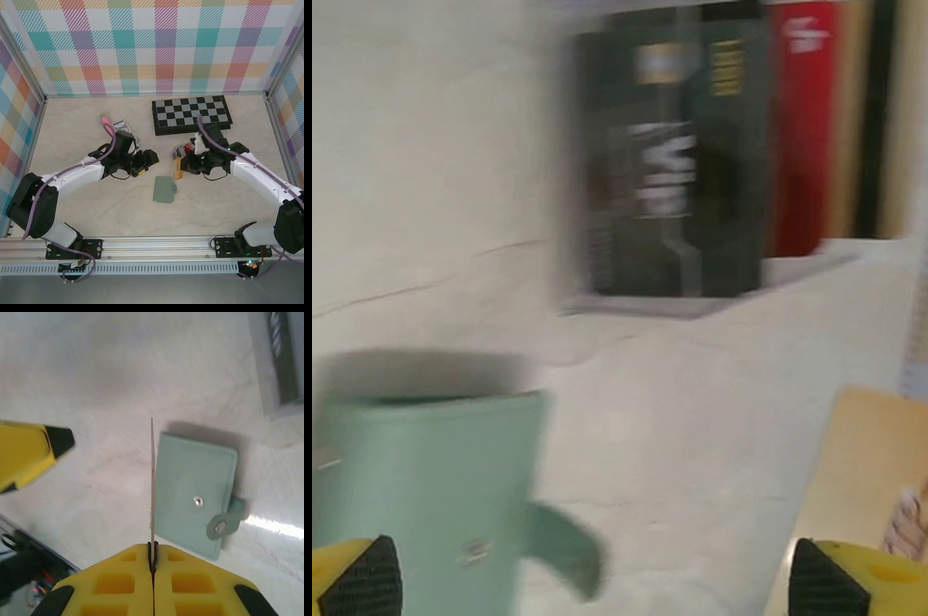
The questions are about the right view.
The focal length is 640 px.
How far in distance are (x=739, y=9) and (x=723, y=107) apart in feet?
0.098

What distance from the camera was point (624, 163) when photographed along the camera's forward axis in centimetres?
21.0

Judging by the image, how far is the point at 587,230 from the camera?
0.224 meters

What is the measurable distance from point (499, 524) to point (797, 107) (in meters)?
0.173

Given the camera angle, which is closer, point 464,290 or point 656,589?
point 464,290

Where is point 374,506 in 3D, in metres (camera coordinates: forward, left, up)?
(0.167, 0.067, -0.054)

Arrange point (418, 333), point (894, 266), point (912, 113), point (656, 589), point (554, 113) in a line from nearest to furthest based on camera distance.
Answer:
point (418, 333) → point (554, 113) → point (912, 113) → point (656, 589) → point (894, 266)

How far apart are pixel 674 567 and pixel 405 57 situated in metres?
0.280

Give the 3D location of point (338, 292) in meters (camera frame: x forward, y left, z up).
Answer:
(0.166, 0.075, 0.004)

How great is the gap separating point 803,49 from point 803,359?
23.7 cm

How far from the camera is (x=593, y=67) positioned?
205 millimetres

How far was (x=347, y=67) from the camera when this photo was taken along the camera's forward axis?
0.157 meters

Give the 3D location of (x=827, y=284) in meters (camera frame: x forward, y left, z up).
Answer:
(0.420, -0.134, 0.015)

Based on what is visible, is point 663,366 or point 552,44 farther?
point 663,366

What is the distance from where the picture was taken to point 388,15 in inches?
6.43

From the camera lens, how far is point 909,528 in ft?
0.491

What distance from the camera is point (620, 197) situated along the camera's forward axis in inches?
8.43

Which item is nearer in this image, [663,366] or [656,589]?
[663,366]

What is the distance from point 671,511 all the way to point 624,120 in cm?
20.2

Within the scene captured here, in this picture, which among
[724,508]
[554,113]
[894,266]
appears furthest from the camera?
[894,266]

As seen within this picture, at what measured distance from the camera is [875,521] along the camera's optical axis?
150mm

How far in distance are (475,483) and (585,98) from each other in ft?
0.420

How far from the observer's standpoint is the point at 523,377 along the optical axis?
22.5cm
